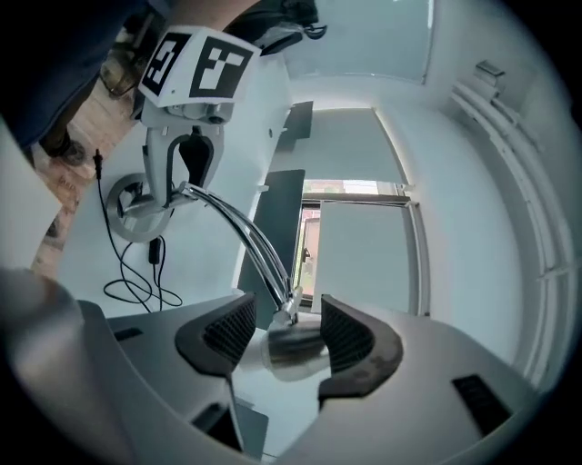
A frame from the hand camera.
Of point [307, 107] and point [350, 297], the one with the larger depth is point [307, 107].
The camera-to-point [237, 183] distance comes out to 582 millimeters.
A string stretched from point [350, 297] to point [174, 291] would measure 784 millimeters.
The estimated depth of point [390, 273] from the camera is 666 millimeters.
